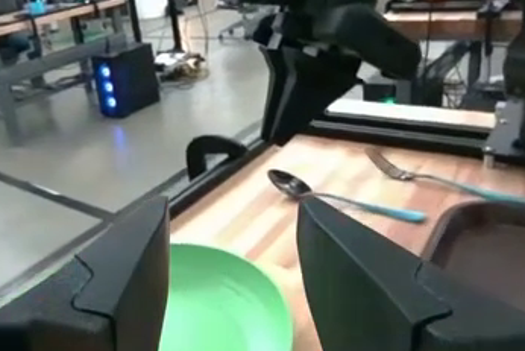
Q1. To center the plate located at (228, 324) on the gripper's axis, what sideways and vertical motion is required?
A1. right 0.018 meters; down 0.258 meters

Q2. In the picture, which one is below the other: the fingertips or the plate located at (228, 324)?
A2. the plate located at (228, 324)

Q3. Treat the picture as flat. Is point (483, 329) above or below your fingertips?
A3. below

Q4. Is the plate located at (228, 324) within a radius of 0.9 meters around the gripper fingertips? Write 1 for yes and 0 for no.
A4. 1

